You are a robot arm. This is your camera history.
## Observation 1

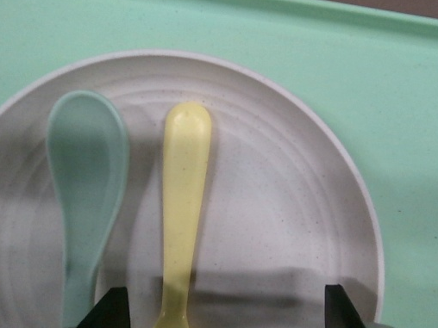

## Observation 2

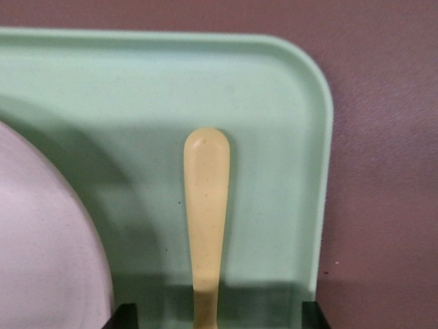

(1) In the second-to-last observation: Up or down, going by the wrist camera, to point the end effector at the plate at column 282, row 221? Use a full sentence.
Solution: From the wrist cam's viewpoint, getting the tool on the plate at column 282, row 221 means going up.
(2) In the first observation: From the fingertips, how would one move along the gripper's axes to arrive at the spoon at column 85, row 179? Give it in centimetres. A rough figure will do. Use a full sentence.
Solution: For the jaws to reach the spoon at column 85, row 179, they need to travel 6cm left, 6cm up and 1cm back.
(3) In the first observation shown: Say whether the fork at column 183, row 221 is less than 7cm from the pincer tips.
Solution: yes
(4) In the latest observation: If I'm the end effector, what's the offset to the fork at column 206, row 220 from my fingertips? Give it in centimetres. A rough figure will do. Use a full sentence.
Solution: Relative to the gripper's fingertips, the fork at column 206, row 220 is positioned 1cm left, 5cm up and 1cm back.
